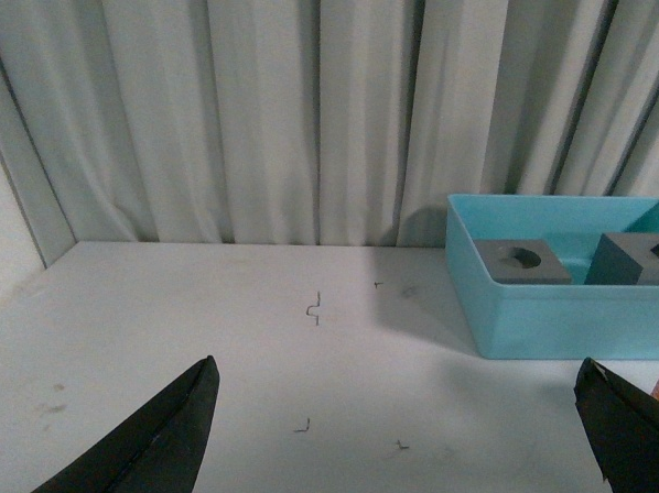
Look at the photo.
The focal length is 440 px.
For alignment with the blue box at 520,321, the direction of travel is right.
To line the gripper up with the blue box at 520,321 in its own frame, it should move 6.6 inches right and 7.8 inches down.
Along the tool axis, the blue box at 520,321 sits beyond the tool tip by 11.1 inches.
